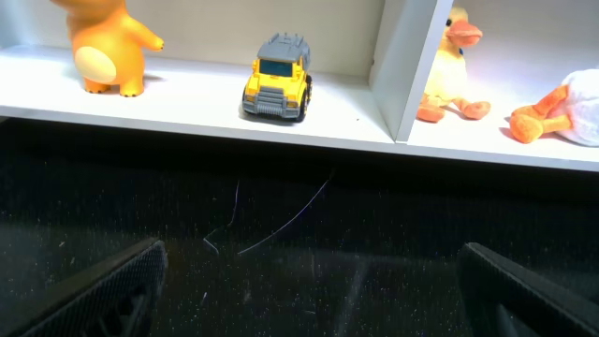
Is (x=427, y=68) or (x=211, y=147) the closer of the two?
(x=427, y=68)

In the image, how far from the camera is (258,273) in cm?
27.1

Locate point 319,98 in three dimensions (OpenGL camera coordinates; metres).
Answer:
(0.033, 0.087, -0.374)

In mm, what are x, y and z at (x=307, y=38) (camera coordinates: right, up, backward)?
(21, 185, -430)

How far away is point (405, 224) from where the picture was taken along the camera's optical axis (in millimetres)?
339

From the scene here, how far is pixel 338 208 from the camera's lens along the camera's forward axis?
352 mm

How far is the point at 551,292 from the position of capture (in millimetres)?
63

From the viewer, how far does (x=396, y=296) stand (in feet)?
0.861

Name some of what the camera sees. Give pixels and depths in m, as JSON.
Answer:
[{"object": "truck", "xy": [278, 77], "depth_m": 0.289}]

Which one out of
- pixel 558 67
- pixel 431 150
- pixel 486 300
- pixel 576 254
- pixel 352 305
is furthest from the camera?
pixel 558 67

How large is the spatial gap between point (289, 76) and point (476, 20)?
252 millimetres

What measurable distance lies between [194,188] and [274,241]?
12.4 cm

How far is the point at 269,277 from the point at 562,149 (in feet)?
1.070

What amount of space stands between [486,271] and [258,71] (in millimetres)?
257

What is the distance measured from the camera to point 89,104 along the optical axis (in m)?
0.310

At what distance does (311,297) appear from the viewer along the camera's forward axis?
0.256 metres

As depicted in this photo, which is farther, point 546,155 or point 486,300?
point 546,155

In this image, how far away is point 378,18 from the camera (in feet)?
1.347
